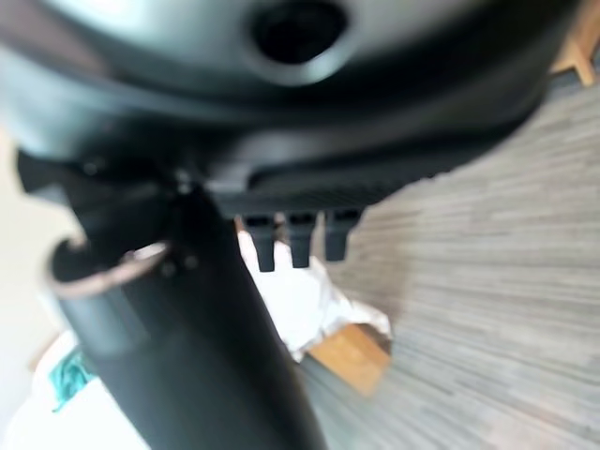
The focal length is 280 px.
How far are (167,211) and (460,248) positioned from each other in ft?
3.233

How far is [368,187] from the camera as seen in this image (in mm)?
71

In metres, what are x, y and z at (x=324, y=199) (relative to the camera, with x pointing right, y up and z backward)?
(0.007, 0.010, -0.078)

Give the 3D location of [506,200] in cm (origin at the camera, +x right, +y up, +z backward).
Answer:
(63.0, 10.5, -86.1)

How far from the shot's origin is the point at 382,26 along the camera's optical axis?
4.0cm

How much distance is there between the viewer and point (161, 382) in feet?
0.205

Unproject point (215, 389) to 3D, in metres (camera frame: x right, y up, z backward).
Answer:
(-0.019, -0.036, -0.065)

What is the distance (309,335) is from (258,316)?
65.9cm

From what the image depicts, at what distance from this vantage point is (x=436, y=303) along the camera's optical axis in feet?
2.788

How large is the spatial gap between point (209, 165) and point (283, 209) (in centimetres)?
2.9

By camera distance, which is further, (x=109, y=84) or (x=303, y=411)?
(x=303, y=411)

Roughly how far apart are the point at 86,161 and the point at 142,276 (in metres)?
0.024

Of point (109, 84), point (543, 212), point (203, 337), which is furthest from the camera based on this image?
point (543, 212)

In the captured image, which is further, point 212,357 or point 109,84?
point 212,357

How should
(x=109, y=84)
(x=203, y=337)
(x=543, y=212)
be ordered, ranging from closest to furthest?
1. (x=109, y=84)
2. (x=203, y=337)
3. (x=543, y=212)

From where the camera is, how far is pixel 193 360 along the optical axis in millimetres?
63

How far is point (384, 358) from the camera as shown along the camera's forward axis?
849mm

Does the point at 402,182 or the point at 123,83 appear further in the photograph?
the point at 402,182

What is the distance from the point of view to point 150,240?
0.200ft

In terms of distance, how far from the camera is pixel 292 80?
0.146 feet

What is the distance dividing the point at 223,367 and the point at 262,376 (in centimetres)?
1.2

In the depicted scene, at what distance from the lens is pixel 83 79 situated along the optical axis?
0.042 meters

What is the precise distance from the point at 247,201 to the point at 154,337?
0.037 metres
